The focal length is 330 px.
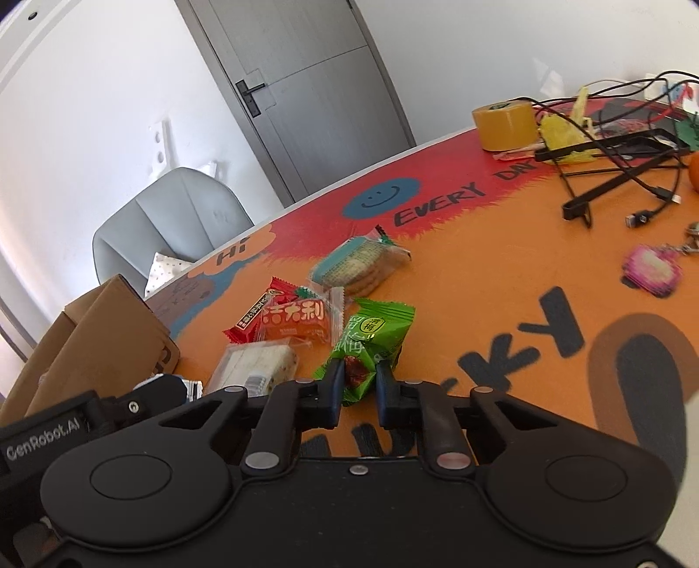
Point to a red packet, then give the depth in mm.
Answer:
(249,321), 233 mm

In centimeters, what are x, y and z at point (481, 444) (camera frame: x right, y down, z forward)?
(3.2, 4.1, 7.4)

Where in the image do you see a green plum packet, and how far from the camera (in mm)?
[374,339], 128 mm

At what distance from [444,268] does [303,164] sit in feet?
5.588

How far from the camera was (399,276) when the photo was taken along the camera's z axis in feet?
0.771

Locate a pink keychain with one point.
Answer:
[653,271]

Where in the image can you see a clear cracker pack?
(358, 264)

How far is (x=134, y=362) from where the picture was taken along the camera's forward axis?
0.702ft

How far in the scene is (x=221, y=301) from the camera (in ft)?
1.062

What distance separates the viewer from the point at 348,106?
1617 mm

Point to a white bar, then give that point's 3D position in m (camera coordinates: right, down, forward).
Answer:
(258,365), at (-0.058, 0.044, 0.177)

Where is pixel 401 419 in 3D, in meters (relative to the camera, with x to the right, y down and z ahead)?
(0.013, 0.039, 0.091)

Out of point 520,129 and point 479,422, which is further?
point 520,129

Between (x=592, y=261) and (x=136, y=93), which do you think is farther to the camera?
(x=136, y=93)

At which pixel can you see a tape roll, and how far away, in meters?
(505, 125), 0.311 meters

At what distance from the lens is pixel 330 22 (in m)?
1.325

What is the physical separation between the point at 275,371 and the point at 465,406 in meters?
0.119

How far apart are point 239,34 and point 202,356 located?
1.787 metres

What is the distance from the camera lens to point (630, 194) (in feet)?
0.626

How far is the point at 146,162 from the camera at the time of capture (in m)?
1.466

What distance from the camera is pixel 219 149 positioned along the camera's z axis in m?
1.565

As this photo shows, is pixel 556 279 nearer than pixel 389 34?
Yes

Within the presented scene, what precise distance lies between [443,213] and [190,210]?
2.622ft
